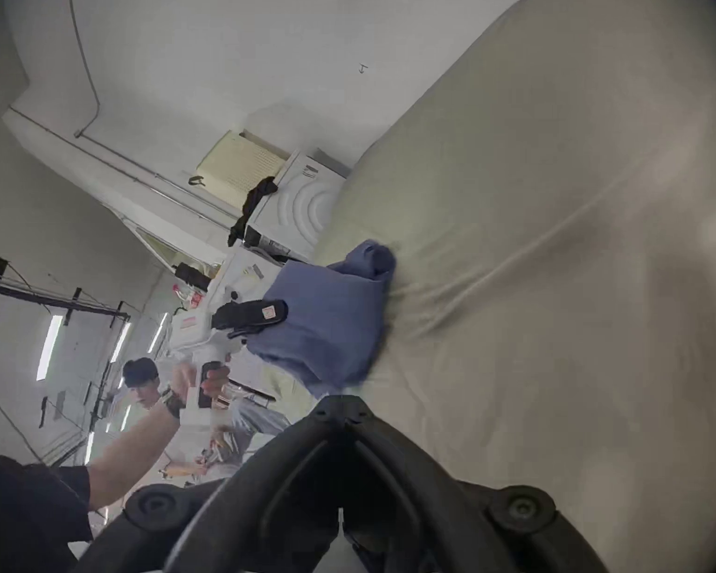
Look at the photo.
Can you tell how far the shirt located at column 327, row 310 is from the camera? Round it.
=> 13 inches
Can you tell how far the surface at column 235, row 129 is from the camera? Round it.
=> 58 inches
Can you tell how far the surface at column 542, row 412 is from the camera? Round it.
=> 4 inches
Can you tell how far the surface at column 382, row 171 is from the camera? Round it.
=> 27 inches
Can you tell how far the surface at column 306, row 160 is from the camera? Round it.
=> 54 inches
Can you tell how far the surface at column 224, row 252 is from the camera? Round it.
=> 75 inches
